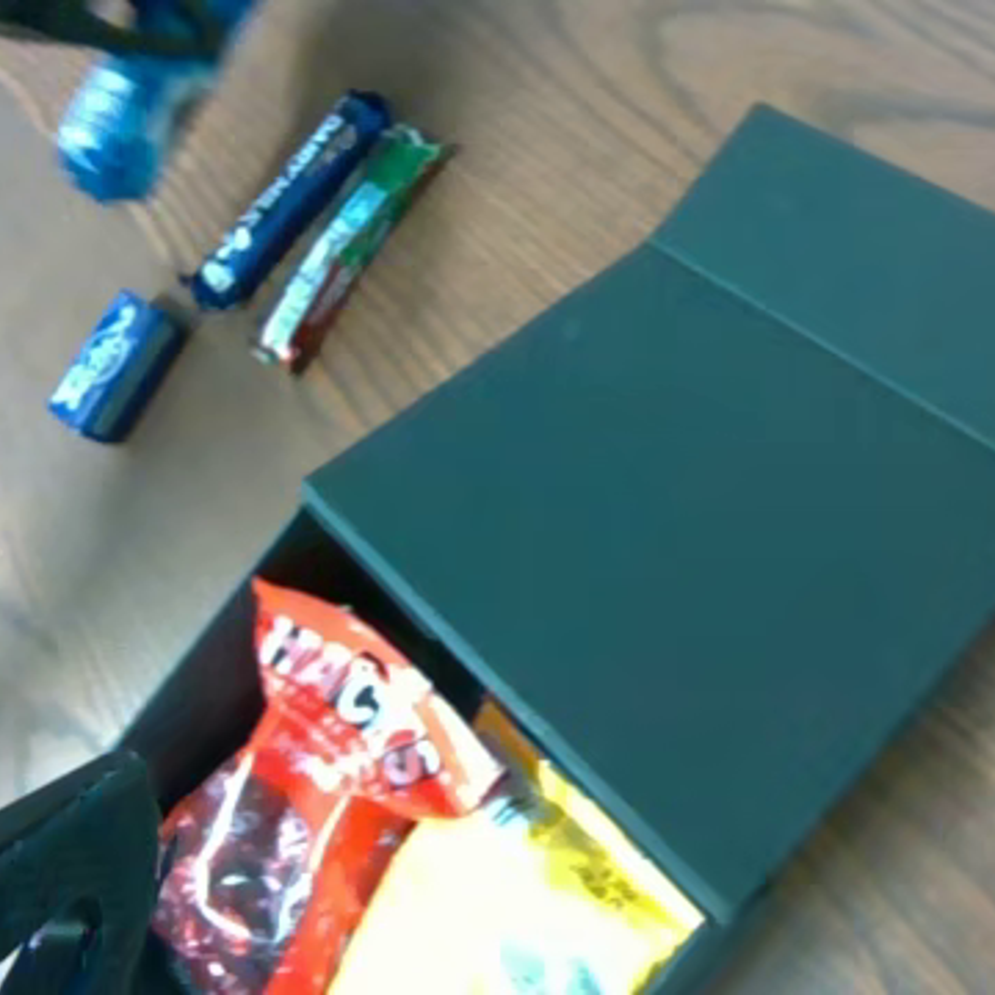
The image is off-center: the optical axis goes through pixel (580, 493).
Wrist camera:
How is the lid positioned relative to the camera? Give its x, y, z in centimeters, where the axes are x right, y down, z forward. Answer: [4.5, 0.7, 31.3]
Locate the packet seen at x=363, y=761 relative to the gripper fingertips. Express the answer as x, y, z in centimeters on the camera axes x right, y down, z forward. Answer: [-7.5, 5.8, 21.5]
